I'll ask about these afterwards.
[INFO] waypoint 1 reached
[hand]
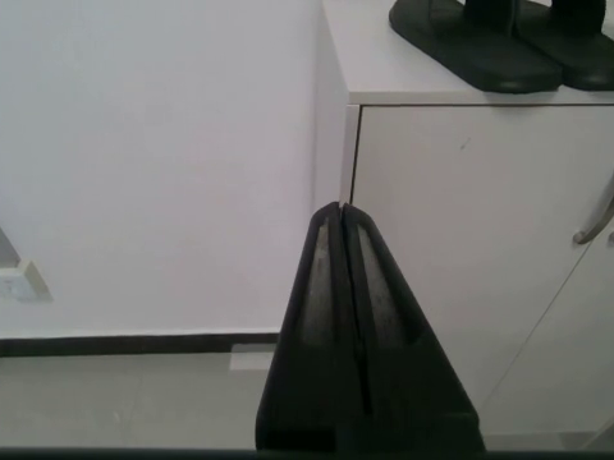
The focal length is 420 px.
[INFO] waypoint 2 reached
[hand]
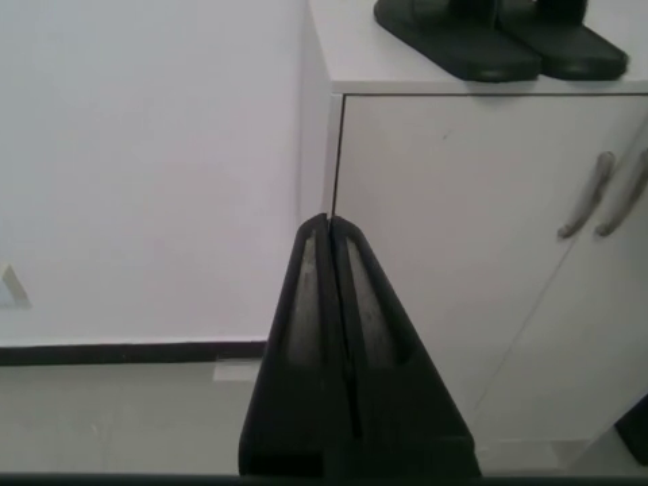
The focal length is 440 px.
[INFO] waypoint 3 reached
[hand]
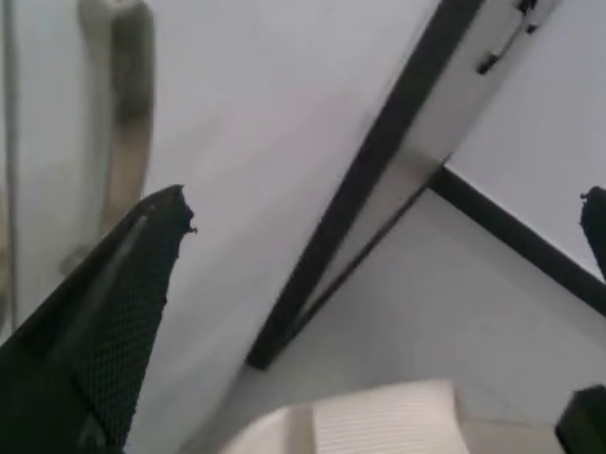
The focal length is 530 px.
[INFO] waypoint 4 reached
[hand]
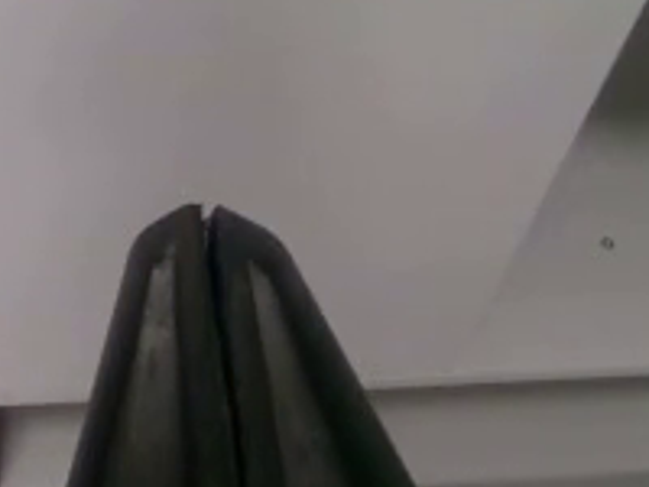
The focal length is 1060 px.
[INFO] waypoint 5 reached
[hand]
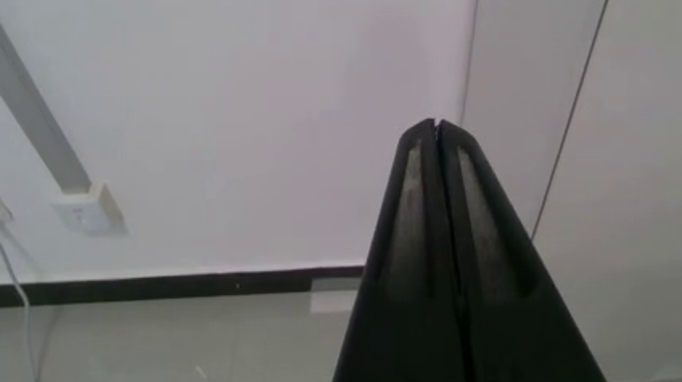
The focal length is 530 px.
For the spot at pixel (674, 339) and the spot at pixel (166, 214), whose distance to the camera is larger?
The spot at pixel (166, 214).
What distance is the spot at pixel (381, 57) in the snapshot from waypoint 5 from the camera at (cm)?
67.8 cm.
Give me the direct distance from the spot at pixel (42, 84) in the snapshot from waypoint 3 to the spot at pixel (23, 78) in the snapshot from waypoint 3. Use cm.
0.7 cm.
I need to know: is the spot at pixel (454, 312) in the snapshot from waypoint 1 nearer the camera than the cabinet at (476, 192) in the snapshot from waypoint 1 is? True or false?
False.
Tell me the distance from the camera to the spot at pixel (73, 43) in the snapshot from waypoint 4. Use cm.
36.0 cm.
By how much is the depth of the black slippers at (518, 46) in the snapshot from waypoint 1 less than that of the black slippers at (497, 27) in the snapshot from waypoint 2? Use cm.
5.5 cm.
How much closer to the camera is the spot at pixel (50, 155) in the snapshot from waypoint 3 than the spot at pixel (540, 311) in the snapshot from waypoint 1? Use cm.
34.6 cm.
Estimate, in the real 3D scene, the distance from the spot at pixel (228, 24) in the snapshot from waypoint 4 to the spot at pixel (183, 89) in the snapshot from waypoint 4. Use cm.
3.2 cm.
